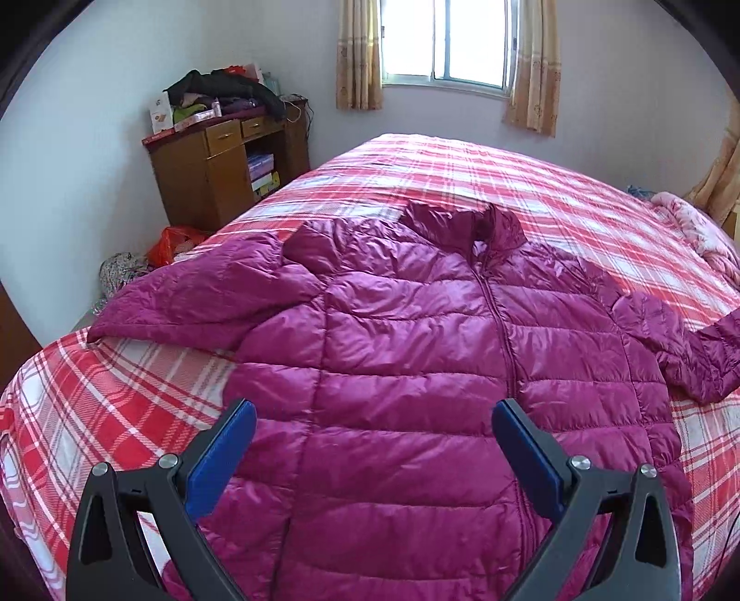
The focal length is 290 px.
Where along the depth axis is the surface at (403, 182), counting from the camera?
=> 550 millimeters.
Are the camera and the wooden cabinet seen at (222, 162) separated by more than 690 millimeters? Write 1 for yes and 0 for no.
=> 1
Checking: how far is the surface at (410, 419) from my camera right now?
=> 176 millimeters.
Between the surface at (218, 215) and the wooden cabinet seen at (222, 162), how far is it?
=> 309 millimeters.
Camera-to-surface at (203, 454) range?
=> 69 millimeters.
How far away from the viewer does the surface at (218, 215) sit?
=> 1353 millimeters.
